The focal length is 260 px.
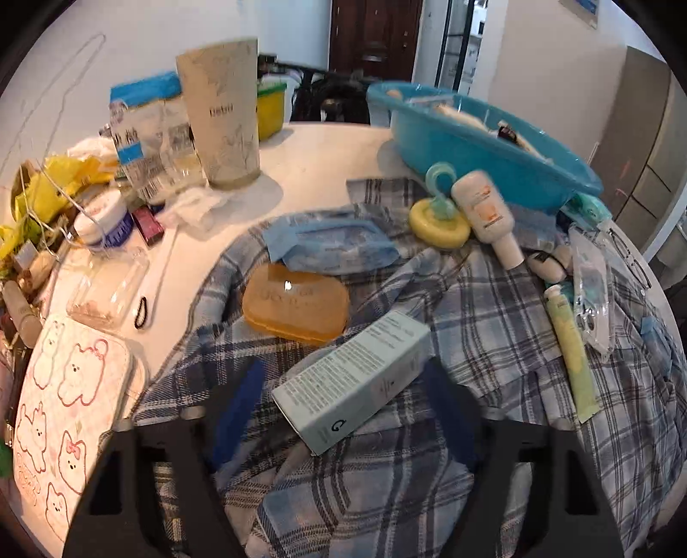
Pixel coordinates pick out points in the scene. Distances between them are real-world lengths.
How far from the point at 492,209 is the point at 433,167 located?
5.9 centimetres

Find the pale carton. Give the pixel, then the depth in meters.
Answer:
(354,382), 0.100 meters

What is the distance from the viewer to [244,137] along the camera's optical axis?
0.218 m

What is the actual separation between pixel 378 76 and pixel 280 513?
417.5 centimetres

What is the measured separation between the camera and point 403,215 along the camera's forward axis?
0.233 meters

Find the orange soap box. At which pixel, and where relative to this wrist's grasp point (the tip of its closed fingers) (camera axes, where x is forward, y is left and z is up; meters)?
[295,303], offset (0.017, 0.027, 0.027)

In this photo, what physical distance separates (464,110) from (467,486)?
527 mm

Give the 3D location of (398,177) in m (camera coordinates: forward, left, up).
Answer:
(0.264, -0.060, 0.122)

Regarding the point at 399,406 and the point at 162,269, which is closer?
the point at 399,406

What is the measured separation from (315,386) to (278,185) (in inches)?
9.14

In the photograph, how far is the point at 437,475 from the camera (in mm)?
104

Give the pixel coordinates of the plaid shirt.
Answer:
(378, 485)

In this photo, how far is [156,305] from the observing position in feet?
0.539

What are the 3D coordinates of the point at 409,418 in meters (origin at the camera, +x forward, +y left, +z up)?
(0.123, -0.035, -0.067)

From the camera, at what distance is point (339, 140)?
0.352 metres

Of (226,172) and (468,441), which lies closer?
(468,441)

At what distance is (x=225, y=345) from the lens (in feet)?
0.448

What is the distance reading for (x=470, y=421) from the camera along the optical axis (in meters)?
0.066

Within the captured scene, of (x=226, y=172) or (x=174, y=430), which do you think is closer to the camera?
(x=174, y=430)

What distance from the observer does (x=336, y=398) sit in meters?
0.098
